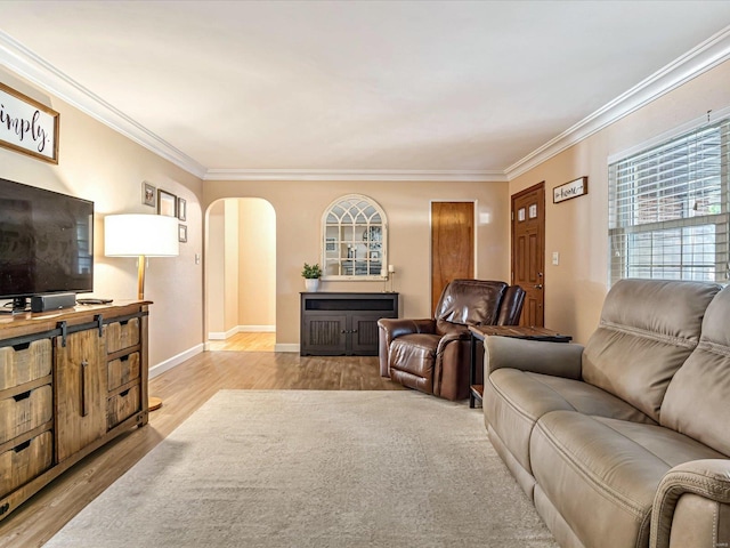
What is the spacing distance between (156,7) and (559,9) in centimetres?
189

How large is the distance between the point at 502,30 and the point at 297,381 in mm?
3260

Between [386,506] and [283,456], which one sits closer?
[386,506]

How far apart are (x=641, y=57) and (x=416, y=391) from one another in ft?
9.38

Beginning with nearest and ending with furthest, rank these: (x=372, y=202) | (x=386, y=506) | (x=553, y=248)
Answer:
1. (x=386, y=506)
2. (x=553, y=248)
3. (x=372, y=202)

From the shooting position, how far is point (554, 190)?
4.46 m

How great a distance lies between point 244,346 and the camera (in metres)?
6.20

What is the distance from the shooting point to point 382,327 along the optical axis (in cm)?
422

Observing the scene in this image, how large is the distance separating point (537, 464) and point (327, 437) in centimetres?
141

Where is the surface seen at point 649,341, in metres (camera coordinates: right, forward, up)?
(1.36, 2.13, -0.32)

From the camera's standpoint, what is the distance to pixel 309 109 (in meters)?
3.46

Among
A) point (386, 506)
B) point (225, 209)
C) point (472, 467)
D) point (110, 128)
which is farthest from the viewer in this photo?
point (225, 209)

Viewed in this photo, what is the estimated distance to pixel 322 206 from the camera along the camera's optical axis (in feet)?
18.9

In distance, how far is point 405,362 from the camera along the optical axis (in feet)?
12.8

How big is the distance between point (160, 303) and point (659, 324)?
4.18 metres

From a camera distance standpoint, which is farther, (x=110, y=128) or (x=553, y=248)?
(x=553, y=248)

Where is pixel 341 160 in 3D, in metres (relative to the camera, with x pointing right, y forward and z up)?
(-0.27, 5.14, 1.30)

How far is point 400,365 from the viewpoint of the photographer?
12.9 feet

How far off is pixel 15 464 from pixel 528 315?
4.66 m

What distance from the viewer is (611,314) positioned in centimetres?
251

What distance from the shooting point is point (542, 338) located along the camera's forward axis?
302 cm

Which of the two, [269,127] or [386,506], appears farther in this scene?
[269,127]

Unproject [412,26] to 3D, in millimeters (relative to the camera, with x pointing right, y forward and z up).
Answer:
(240, 2270, 1251)
